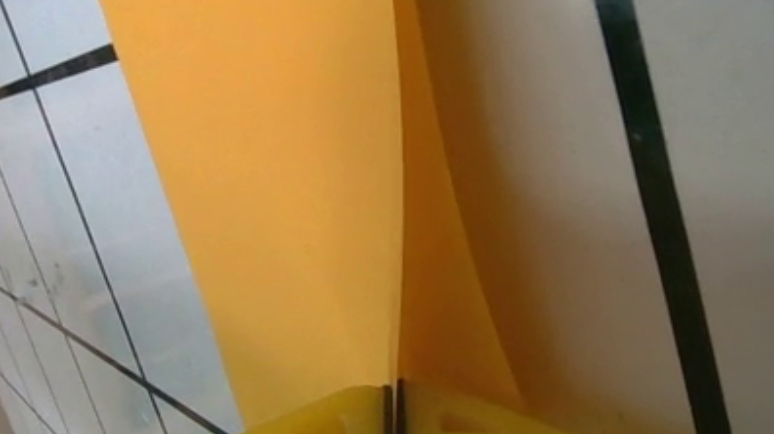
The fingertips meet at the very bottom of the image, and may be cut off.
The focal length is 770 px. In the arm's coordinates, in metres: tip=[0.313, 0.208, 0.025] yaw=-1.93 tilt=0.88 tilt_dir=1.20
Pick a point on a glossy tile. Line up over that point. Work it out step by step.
Glossy tile: pixel (94, 122)
Where the gripper would land: (477, 369)
Error right in the picture ~ -0.127 m
Error up in the picture ~ -0.007 m (measured in the arm's xy plane; from this camera angle, the point appears above the landing spot)
Picture right, in the arm's axes = (cos(yaw), sin(yaw)) = (cos(-1.93), sin(-1.93)) = (-0.352, -0.936)
Picture up, in the arm's axes = (-sin(yaw), cos(yaw)) = (0.936, -0.352)
Move = error right * picture right + error up * picture up = -0.127 * (-0.352, -0.936) + (-0.007) * (0.936, -0.352) = (0.038, 0.121) m
Target = tip + move = (0.313, 0.208) + (0.038, 0.121) = (0.351, 0.329) m
Length of the move = sqrt(0.038**2 + 0.121**2) = 0.127 m
Lined up to begin with (within 0.02 m)? 0.127 >= 0.02, so no
